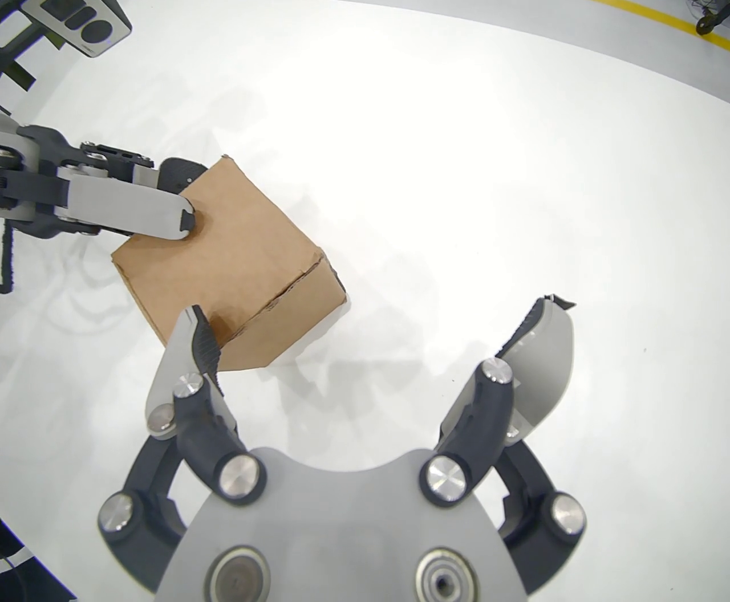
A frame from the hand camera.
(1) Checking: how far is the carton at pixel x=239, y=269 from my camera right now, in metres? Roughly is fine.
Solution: Approx. 0.12 metres
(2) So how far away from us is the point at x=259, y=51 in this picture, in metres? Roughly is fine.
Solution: Approx. 0.27 metres
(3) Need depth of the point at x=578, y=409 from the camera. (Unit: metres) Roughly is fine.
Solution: Approx. 0.16 metres
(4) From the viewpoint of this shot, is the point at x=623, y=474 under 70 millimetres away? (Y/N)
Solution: N
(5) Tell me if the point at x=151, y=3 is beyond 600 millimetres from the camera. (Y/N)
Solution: N
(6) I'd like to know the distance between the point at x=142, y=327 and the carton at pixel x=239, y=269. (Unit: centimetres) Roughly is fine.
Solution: Approx. 16 centimetres
